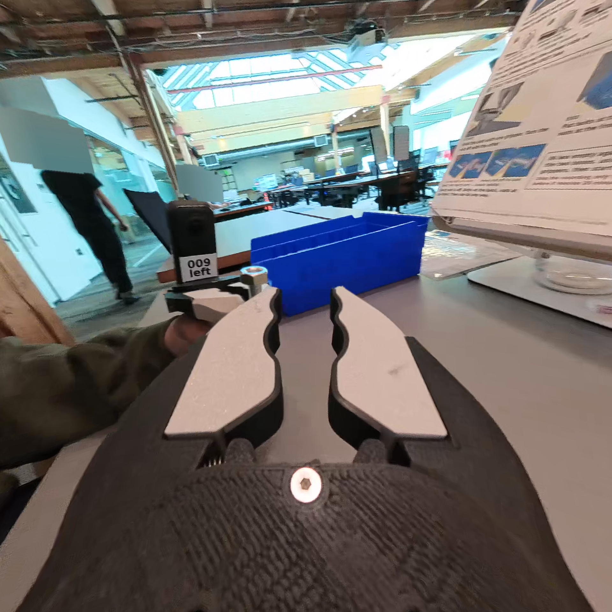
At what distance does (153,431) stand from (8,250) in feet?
3.13

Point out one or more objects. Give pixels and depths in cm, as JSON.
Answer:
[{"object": "blue bin", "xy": [334, 261], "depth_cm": 40.1}]

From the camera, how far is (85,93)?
4571mm

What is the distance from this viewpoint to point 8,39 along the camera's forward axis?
3.27 meters

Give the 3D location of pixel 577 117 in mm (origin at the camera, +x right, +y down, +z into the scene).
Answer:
(273, -189, 258)

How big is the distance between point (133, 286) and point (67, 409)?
4.05 m

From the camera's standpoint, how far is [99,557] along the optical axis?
0.135ft

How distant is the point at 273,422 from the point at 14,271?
3.103ft

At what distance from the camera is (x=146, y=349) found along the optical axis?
269 mm

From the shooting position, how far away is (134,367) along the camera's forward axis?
269mm

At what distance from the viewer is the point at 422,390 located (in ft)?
0.24

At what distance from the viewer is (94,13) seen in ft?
11.04

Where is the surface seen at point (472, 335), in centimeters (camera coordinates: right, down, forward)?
(19.3, 3.5, 29.8)

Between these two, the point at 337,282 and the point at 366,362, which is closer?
the point at 366,362

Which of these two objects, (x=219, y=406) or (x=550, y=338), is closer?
(x=219, y=406)

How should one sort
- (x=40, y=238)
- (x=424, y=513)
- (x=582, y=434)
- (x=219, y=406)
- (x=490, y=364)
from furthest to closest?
(x=40, y=238) > (x=490, y=364) > (x=582, y=434) > (x=219, y=406) > (x=424, y=513)

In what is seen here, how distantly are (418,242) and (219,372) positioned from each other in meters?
0.44

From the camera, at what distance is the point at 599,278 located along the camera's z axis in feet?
1.10
